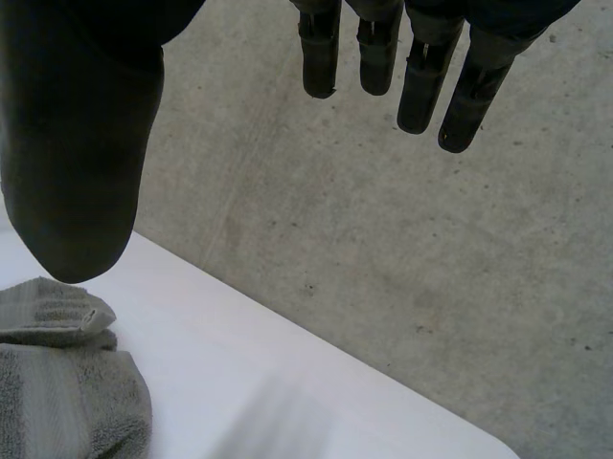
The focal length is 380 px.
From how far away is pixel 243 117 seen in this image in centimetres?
68.5

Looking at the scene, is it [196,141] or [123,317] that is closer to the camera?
[123,317]

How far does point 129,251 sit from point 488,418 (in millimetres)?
699

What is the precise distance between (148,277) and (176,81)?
36.9 centimetres

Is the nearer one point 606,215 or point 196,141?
point 606,215

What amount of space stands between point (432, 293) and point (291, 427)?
312 mm

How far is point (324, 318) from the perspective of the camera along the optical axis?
2.282 feet

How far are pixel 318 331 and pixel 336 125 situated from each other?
1.223 ft

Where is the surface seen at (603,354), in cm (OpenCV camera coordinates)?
(46.8, 20.0, 58.2)

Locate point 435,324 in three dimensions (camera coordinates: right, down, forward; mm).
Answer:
(226, 169, 644)

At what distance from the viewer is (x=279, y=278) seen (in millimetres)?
708

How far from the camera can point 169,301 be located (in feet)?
2.027

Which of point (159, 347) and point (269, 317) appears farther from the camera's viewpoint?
point (269, 317)

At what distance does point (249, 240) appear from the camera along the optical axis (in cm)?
71.3

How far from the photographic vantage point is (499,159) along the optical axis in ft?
1.910

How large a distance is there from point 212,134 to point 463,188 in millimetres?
453

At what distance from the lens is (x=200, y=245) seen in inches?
29.22

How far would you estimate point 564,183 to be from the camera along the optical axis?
1.846ft

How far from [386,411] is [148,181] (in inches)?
23.93

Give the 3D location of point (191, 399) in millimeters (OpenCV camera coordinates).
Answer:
(-145, 225, 487)

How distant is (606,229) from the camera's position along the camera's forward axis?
0.557 meters
